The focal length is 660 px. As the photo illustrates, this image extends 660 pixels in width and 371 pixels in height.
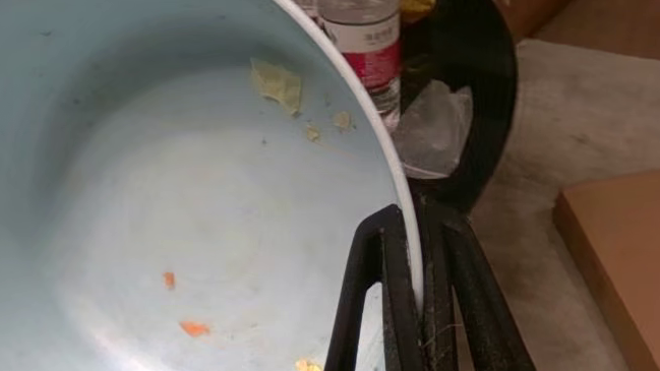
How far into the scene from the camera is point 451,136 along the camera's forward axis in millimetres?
577

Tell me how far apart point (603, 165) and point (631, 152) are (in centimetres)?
6.6

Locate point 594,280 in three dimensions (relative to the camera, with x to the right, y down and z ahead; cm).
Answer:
(38.5, 13.8, 92.5)

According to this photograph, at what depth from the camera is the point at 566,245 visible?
100.1 centimetres

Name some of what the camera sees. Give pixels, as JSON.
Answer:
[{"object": "dish", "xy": [112, 239]}]

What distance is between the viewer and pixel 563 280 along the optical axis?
97.4 cm

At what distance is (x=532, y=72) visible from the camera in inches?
53.94

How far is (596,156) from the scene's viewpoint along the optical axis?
1.18 metres

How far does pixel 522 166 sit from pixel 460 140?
648 millimetres

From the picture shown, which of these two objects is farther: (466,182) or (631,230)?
(631,230)

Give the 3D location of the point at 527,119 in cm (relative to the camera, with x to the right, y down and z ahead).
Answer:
(38.1, -12.5, 126.3)

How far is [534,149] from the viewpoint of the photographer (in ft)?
3.94

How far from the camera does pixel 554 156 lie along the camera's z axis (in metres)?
1.18

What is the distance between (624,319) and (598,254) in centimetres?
10.7

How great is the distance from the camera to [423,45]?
2.380 feet

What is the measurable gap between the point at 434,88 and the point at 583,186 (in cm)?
52.3
